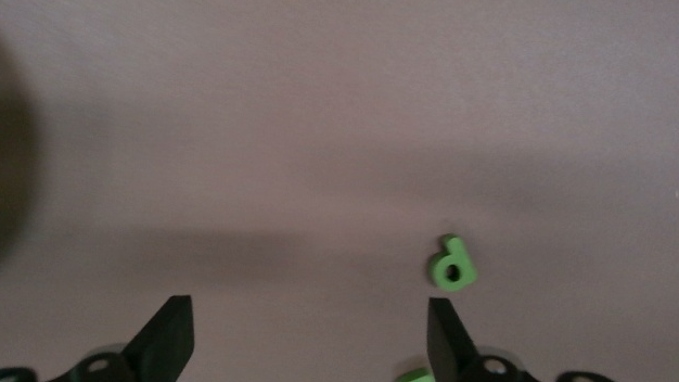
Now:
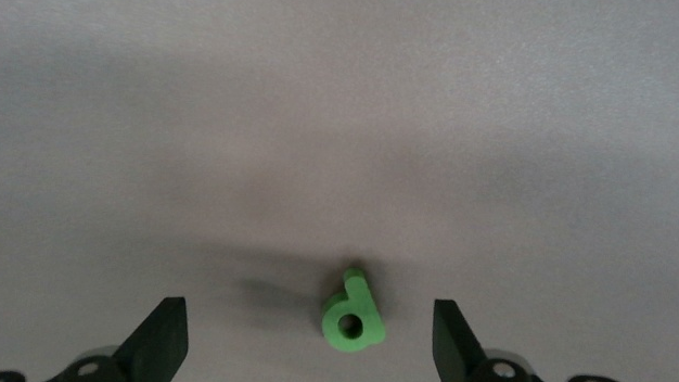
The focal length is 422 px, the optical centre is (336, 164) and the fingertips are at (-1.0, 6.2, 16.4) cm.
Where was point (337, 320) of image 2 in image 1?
[444, 269]
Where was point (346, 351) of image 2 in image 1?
[449, 290]
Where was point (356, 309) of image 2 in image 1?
[457, 261]
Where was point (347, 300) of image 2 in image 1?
[450, 254]
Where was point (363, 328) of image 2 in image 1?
[462, 274]
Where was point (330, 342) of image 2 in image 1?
[438, 284]
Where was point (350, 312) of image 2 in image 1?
[453, 263]
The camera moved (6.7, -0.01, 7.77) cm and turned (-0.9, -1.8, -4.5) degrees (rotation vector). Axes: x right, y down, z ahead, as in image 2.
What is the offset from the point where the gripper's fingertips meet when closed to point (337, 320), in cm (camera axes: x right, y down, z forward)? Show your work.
Match in image 1: (444, 269)
Lens distortion: small
Corrected for the turn = (444, 269) rotated by (0.9, 1.8, 4.5) degrees = (449, 272)
Parallax in x = 449 - 337 = 112 px
Pixels from centre = 449 - 336 = 113 px
Depth = (focal length · move right - pixels from centre · move ahead) / parallax = (422 · 6.7 - 113 · 7.77) / 112 = (2827.4 - 878.01) / 112 = 1949.39 / 112 = 17.4 cm
Right of the camera = (x - centre x) · depth / focal length = (337 - 336) · 17.4 / 422 = 0.0 cm
Down from the camera = (y - centre y) · depth / focal length = (320 - 164) · 17.4 / 422 = 6.4 cm
Offset = (right, down, depth) - fingertips = (0.0, 6.4, 17.4) - (-1.0, 6.2, 16.4) = (1.0, 0.2, 1.0) cm
If I closed now, would that point be between the fingertips? maybe
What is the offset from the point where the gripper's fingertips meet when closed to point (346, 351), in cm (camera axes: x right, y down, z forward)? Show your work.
Match in image 1: (449, 290)
Lens distortion: small
Corrected for the turn = (449, 290) rotated by (0.9, 1.8, 4.5) degrees = (453, 293)
Parallax in x = 453 - 346 = 107 px
Pixels from centre = 453 - 336 = 117 px
Depth = (focal length · move right - pixels from centre · move ahead) / parallax = (422 · 6.7 - 117 · 7.77) / 107 = (2827.4 - 909.09) / 107 = 1918.31 / 107 = 17.9 cm
Right of the camera = (x - centre x) · depth / focal length = (346 - 336) · 17.9 / 422 = 0.4 cm
Down from the camera = (y - centre y) · depth / focal length = (351 - 164) · 17.9 / 422 = 7.9 cm
Offset = (right, down, depth) - fingertips = (0.4, 7.9, 17.9) - (-1.0, 6.2, 16.4) = (1.4, 1.7, 1.5) cm
If I closed now, would that point be between the fingertips? no
